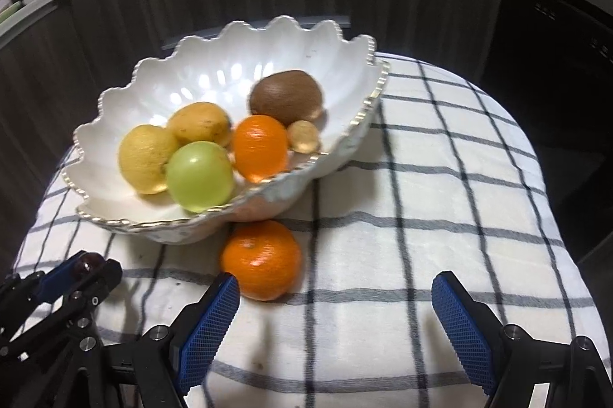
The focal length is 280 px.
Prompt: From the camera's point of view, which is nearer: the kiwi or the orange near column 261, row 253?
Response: The orange.

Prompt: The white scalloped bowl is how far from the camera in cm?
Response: Approximately 29 cm.

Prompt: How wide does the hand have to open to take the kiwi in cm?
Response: Approximately 6 cm.

